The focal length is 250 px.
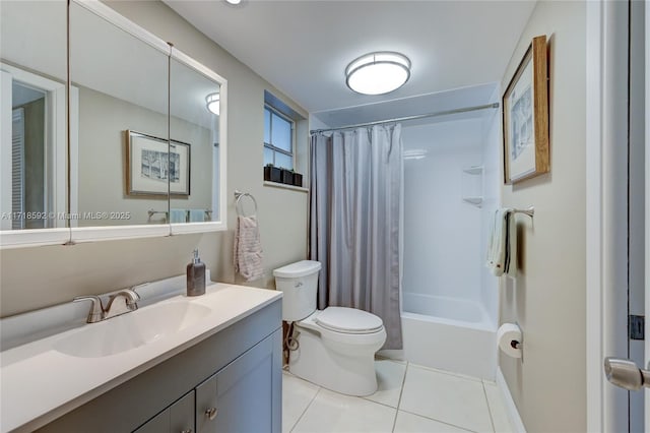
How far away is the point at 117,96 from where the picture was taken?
0.98m

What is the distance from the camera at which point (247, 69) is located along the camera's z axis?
5.51ft

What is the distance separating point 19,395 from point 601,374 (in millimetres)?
1370

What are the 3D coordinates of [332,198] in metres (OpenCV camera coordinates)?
(0.07, -0.16, 2.33)

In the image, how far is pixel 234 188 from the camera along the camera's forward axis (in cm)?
156

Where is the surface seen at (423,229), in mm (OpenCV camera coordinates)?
(1137, 147, 2955)

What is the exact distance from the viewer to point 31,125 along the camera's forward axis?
75 cm

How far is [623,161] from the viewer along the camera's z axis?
24.6 inches

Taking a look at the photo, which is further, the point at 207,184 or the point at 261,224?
the point at 261,224

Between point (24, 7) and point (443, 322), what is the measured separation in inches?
104

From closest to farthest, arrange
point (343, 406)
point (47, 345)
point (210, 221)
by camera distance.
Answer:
point (47, 345) < point (210, 221) < point (343, 406)

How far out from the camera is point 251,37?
1399 mm

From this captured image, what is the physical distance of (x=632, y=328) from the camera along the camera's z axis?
62 centimetres

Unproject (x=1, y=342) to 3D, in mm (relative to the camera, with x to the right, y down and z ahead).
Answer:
(-930, 361, 732)

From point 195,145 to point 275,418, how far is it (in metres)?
1.38

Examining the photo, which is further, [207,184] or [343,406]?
[343,406]

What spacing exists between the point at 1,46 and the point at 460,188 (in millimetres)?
3137

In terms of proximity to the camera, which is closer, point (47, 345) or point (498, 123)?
point (47, 345)

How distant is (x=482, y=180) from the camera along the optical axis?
8.25 feet

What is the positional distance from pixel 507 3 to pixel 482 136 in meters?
1.61

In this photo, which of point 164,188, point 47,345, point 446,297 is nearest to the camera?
point 47,345

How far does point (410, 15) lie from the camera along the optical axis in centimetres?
123

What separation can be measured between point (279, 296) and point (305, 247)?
1164 millimetres
